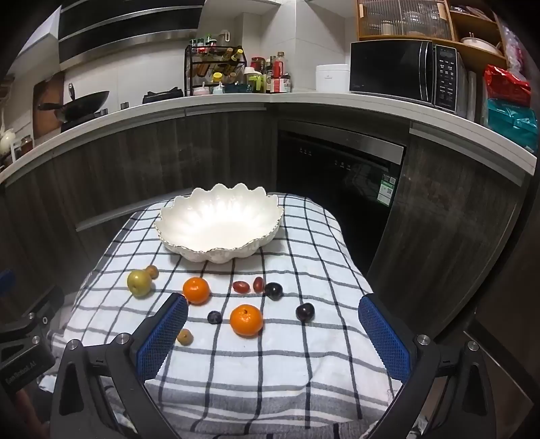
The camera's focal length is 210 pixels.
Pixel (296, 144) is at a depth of 81 centimetres.
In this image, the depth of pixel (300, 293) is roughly 33 centimetres.
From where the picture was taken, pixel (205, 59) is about 87 centimetres away.
